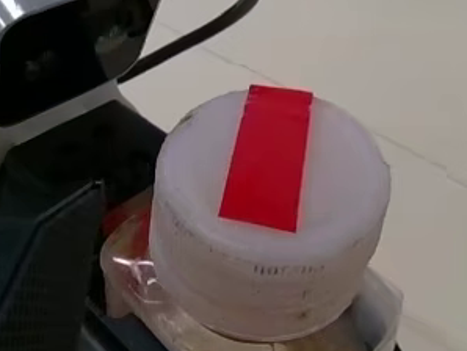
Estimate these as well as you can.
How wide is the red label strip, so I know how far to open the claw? about 0.5 inches
